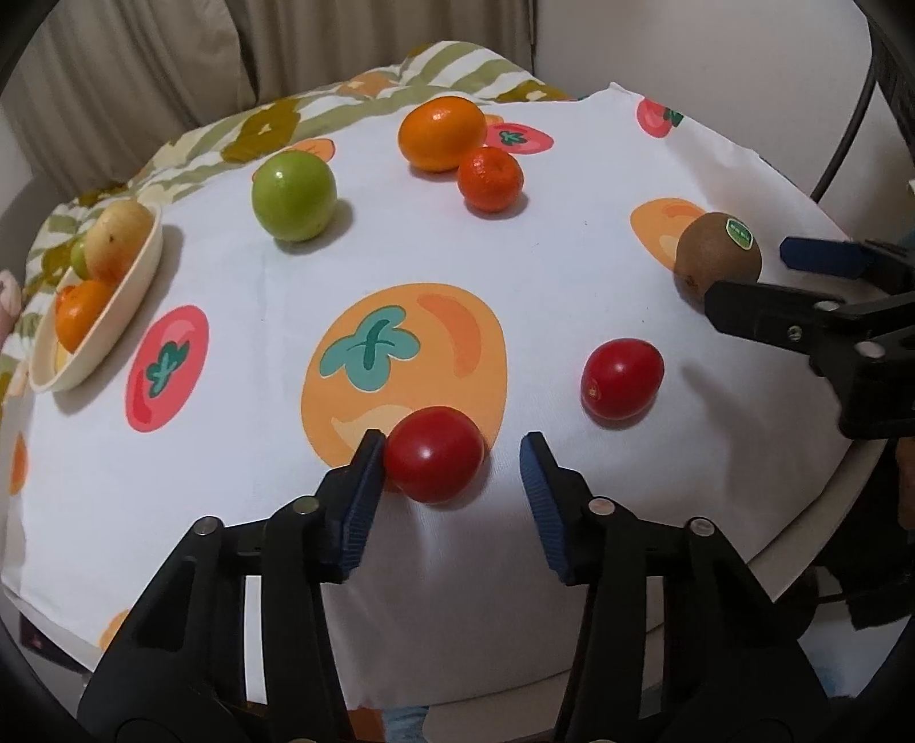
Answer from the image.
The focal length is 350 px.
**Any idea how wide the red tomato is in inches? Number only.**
1.2

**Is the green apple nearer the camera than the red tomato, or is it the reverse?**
red tomato

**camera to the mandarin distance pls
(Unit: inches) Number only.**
6.9

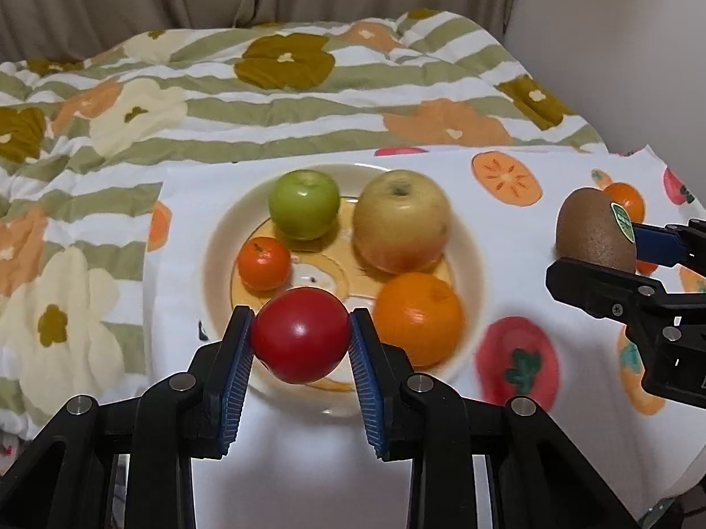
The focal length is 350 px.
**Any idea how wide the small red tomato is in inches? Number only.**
1.2

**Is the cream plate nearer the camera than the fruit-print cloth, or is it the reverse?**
cream plate

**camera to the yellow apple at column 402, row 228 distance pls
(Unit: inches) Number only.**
8.2

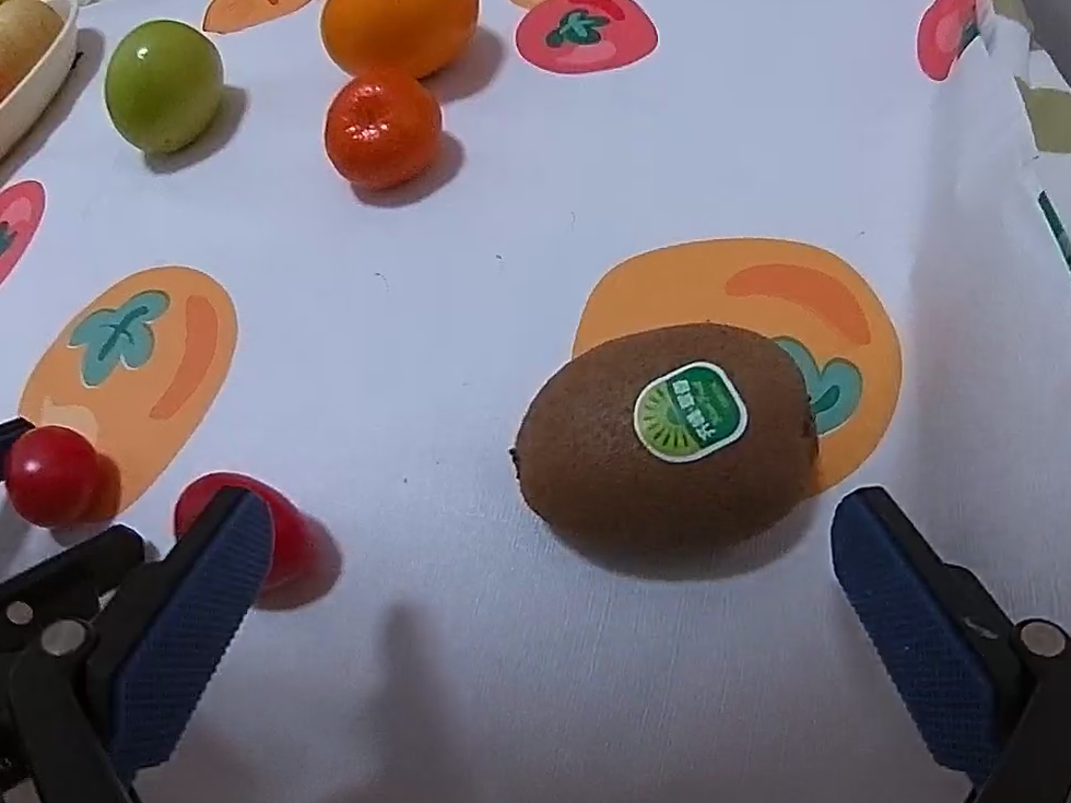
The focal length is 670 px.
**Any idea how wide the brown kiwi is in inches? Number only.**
2.5

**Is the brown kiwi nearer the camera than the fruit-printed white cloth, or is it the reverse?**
brown kiwi

